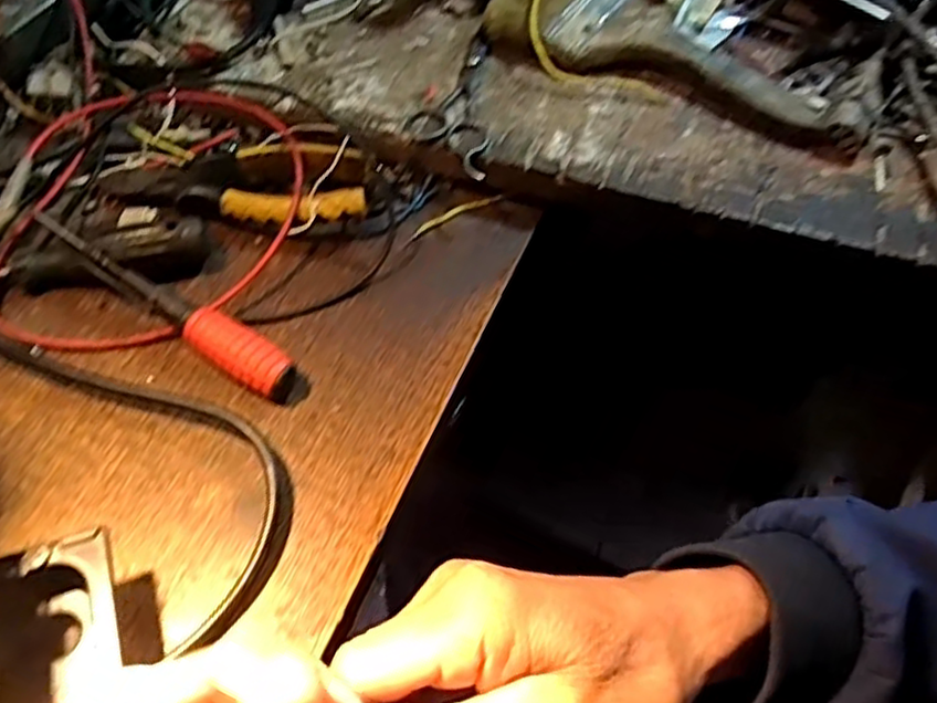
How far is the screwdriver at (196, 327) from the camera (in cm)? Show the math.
Opposite edges: (35, 219), (295, 381)
Actual size across the line of sight ≈ 15.2 cm
Size in pixels = √((295 − 35)² + (381 − 219)²) = 306 px
Focal length ≈ 760 px
Distance from the camera = focal length × actual size / size in pixels = 760 × 15.2 / 306 = 37.8 cm
